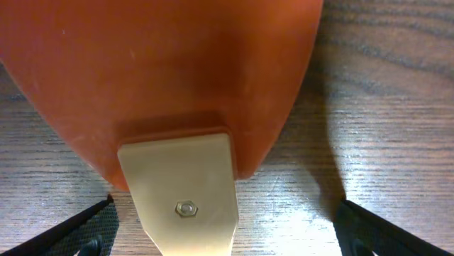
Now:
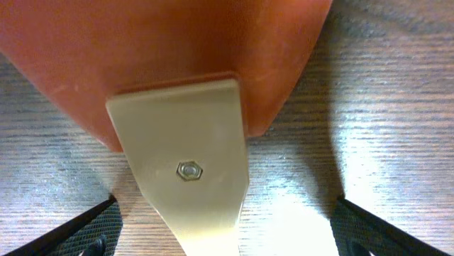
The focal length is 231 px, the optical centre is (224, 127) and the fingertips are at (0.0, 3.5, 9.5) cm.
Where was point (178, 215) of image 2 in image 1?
[175, 244]
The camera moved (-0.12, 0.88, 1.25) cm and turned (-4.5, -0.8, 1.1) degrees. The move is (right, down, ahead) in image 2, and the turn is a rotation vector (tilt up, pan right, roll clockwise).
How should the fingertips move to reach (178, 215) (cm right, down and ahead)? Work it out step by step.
Match in image 1: (175, 244)
Lens distortion: small
Without the rotation = (175, 244) rotated by (4.5, 0.8, -1.1) degrees = (182, 223)
Parallax in y = 223 - 215 = 8 px, too small to triangulate
Depth ~ 7.5 cm
Right of the camera = (x - centre x) * depth / focal length = (178 - 224) * 7.5 / 231 = -1.5 cm
Down from the camera = (y - centre y) * depth / focal length = (215 - 127) * 7.5 / 231 = 2.9 cm
Offset = (right, down, depth) - fingertips = (-1.5, 2.9, 7.5) - (0.0, 3.5, 9.5) = (-1.5, -0.6, -2.0) cm
If I closed now, would that point be between the fingertips? maybe
